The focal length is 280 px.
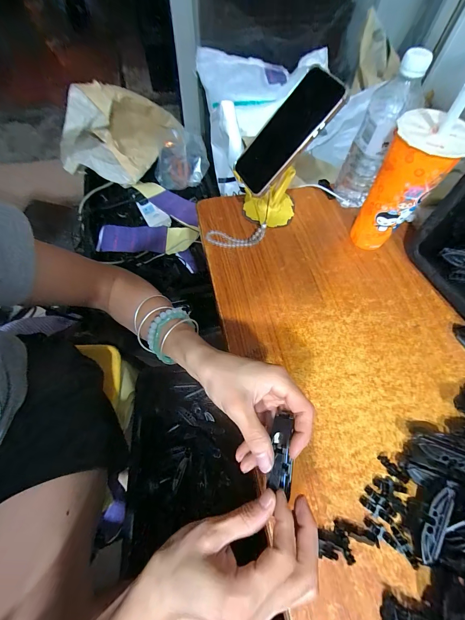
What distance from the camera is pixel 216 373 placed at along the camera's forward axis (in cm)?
24.8

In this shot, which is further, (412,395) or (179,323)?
(412,395)

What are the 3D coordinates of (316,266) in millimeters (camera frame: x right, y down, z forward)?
(135, -70, 446)

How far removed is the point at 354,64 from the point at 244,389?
1320 mm

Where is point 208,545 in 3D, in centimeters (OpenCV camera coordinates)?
(-1.7, 16.2, 19.2)

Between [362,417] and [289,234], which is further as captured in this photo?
[289,234]

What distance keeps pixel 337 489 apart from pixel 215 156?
0.831 metres

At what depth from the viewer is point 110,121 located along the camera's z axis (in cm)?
93.1

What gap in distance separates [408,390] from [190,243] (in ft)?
2.201

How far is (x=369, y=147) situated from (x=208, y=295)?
498mm

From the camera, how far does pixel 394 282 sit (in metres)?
0.439

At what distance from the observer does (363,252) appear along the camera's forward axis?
46.6cm

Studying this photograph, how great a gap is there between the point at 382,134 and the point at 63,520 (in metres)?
0.626

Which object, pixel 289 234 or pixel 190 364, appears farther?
pixel 289 234

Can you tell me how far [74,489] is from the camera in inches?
12.75

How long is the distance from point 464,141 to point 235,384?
0.371 meters

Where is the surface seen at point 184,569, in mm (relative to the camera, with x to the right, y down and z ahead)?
(-32, 173, 186)

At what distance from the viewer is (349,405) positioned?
1.150 feet

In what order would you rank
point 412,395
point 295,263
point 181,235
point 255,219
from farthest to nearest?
point 181,235 → point 255,219 → point 295,263 → point 412,395

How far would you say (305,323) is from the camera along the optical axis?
40.0 cm

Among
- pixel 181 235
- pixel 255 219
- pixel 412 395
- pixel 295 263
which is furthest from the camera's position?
pixel 181 235

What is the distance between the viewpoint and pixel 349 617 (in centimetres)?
26.0

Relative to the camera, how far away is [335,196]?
20.08 inches
